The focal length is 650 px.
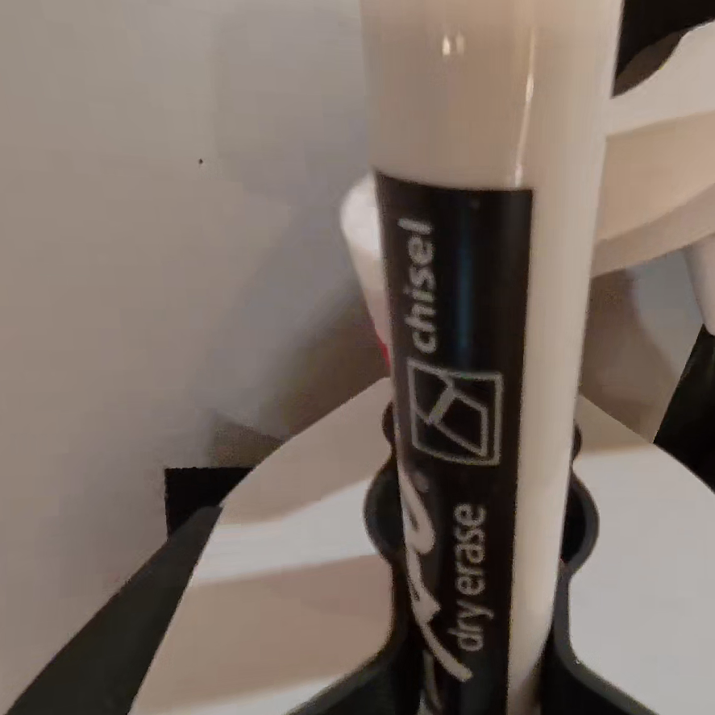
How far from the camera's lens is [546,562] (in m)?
0.065

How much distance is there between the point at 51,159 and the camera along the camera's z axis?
0.515ft

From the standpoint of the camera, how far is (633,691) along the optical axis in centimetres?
6.0

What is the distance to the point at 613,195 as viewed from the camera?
86 mm

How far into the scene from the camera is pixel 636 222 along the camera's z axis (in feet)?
0.281

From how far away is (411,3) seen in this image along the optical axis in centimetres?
4.4

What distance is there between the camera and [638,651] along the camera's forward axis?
0.064 m
